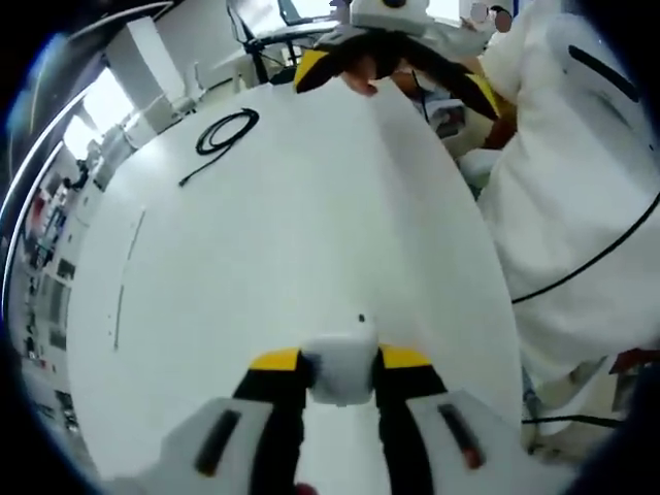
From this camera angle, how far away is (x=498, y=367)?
0.13 meters

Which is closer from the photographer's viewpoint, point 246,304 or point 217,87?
point 246,304

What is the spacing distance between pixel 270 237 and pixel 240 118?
1.227 ft

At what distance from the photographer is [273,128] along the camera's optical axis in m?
0.35

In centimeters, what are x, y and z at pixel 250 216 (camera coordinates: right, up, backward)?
(-10.8, 4.0, -25.6)

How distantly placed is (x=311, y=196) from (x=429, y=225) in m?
0.14

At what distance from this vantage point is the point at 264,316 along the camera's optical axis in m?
0.20

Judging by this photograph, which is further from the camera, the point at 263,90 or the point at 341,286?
the point at 263,90

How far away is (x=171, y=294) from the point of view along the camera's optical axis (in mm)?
225

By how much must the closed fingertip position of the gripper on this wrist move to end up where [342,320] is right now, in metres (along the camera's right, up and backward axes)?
(0.006, 0.018, 0.029)

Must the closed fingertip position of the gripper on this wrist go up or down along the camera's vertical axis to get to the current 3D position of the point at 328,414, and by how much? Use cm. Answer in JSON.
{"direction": "down", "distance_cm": 9.2}

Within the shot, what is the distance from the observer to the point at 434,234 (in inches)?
8.09

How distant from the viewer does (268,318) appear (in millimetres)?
194

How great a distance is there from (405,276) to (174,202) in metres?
0.39

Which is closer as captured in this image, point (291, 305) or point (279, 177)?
point (291, 305)

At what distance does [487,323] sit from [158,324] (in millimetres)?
388

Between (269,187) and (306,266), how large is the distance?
13.2 centimetres

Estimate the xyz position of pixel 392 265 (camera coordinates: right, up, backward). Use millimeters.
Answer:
(53, -16, -199)

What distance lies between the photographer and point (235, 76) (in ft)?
4.83

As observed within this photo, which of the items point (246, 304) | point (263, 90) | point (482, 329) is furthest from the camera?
point (263, 90)

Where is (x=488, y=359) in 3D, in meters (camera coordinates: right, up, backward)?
(0.138, -0.101, -0.141)

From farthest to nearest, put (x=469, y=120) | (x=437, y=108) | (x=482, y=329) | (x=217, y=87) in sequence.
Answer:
(x=217, y=87), (x=469, y=120), (x=437, y=108), (x=482, y=329)

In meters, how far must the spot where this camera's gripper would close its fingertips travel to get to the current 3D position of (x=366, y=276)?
0.08

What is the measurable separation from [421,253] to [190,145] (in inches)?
22.04

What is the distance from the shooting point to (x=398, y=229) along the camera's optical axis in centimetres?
21.5

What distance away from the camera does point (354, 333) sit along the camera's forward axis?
8.7 centimetres

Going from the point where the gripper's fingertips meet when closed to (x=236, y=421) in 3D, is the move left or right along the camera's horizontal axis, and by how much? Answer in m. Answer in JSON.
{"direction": "left", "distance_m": 0.029}
